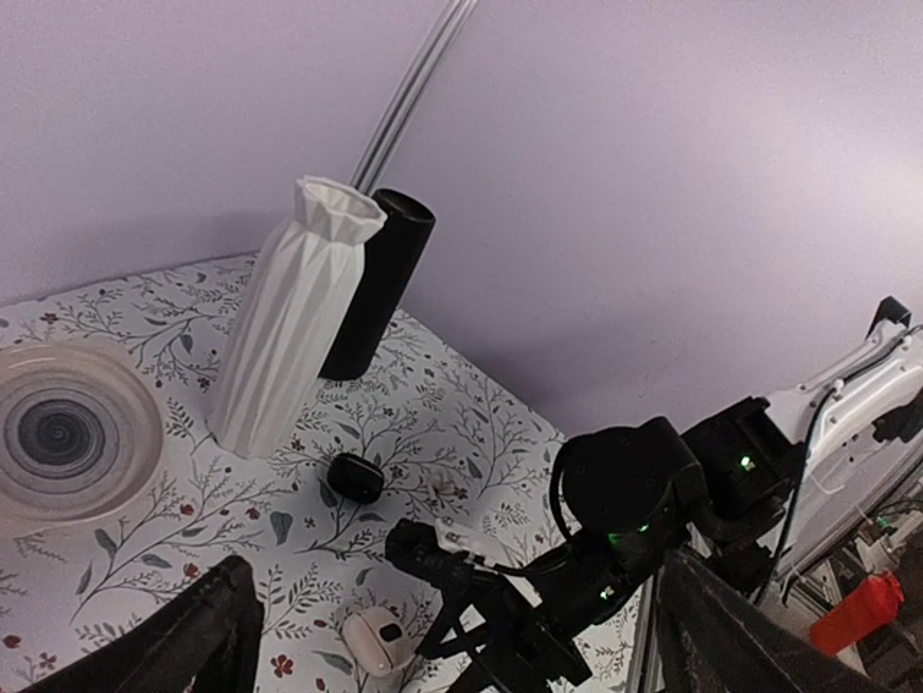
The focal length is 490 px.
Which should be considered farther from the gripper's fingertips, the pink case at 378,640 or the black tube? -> The black tube.
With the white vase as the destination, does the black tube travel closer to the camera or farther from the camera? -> Closer.
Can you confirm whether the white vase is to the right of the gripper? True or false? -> False.
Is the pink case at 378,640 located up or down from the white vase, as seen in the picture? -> Down.
